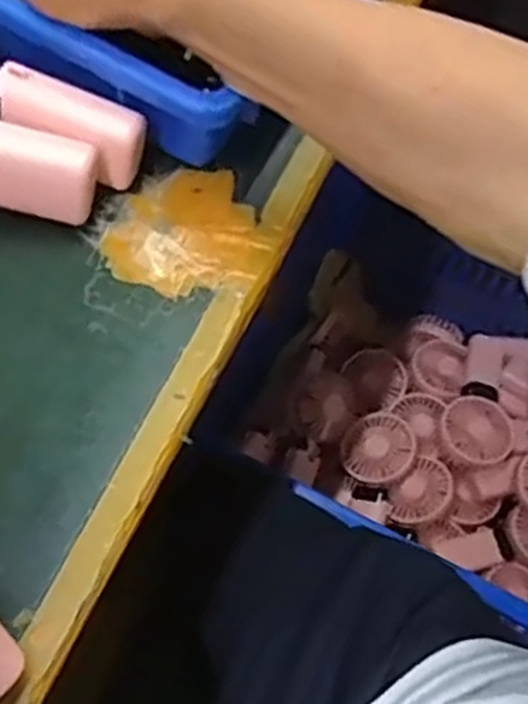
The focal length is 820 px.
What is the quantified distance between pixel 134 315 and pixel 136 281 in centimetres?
2.1

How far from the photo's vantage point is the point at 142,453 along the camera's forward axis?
1.339 ft

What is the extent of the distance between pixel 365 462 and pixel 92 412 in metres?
0.62

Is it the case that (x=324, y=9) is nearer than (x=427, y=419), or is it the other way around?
(x=324, y=9)

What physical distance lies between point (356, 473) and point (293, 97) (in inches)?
25.48

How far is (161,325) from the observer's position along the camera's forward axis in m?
0.45

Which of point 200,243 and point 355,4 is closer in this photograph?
point 355,4

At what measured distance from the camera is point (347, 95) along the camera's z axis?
1.318ft

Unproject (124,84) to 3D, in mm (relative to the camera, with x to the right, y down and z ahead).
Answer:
(-75, -138, 451)

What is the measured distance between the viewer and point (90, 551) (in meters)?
0.38

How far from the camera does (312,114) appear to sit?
1.368 feet

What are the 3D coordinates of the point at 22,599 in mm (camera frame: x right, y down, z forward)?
(-116, 119, 375)

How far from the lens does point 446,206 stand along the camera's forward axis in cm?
40.3

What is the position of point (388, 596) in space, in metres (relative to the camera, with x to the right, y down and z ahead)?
(0.084, 0.167, 0.559)

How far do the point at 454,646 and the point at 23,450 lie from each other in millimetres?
300

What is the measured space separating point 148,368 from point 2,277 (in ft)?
0.33

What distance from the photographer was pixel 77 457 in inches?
15.85

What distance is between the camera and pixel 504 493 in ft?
3.42

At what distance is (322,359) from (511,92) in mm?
784

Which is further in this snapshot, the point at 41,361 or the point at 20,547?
the point at 41,361

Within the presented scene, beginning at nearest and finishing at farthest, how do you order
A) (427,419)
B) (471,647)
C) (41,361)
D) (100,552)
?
(100,552), (41,361), (471,647), (427,419)

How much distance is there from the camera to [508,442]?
3.409 ft

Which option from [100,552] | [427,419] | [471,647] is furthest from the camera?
[427,419]
